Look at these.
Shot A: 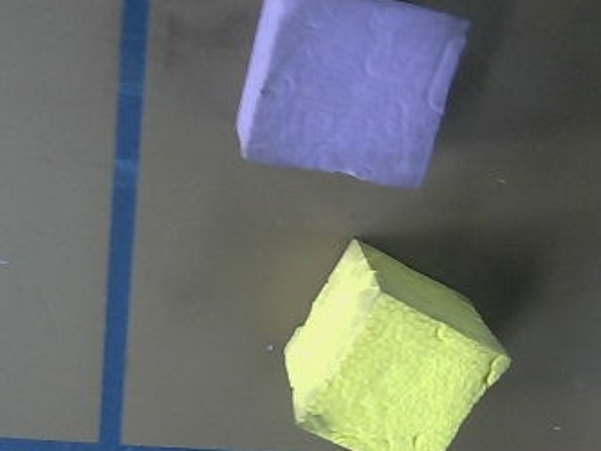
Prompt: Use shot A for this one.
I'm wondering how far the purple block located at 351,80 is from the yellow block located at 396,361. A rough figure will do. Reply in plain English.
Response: My estimate is 4 in.

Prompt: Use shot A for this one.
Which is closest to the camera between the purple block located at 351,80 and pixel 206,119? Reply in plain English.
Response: The purple block located at 351,80 is closest.

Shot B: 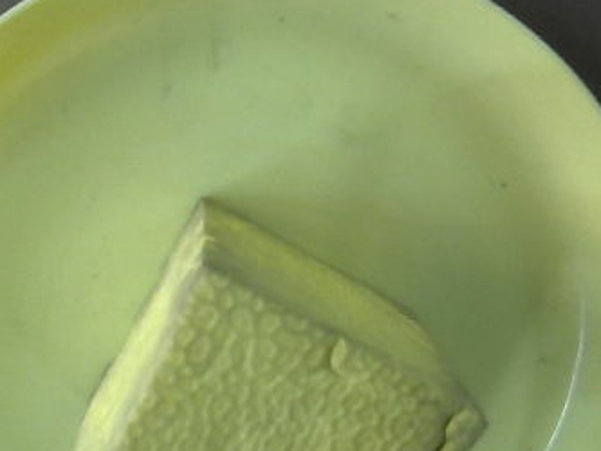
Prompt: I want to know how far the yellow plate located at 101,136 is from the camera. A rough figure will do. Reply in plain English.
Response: It's about 7 in away.

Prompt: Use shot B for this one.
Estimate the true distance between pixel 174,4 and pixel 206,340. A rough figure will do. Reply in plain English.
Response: Approximately 3 in.

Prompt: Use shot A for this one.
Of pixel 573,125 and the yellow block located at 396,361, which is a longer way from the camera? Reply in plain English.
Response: It's pixel 573,125.

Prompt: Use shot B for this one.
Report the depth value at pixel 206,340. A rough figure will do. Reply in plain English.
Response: It's about 6 in away.

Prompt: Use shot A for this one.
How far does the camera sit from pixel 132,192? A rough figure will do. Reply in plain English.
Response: It's about 14 in away.

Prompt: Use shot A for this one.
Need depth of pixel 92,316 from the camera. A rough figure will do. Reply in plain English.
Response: About 14 in from the camera.

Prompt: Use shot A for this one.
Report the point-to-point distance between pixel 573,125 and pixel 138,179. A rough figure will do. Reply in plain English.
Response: Roughly 7 in.

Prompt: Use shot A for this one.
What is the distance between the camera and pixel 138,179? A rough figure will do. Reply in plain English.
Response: About 14 in.

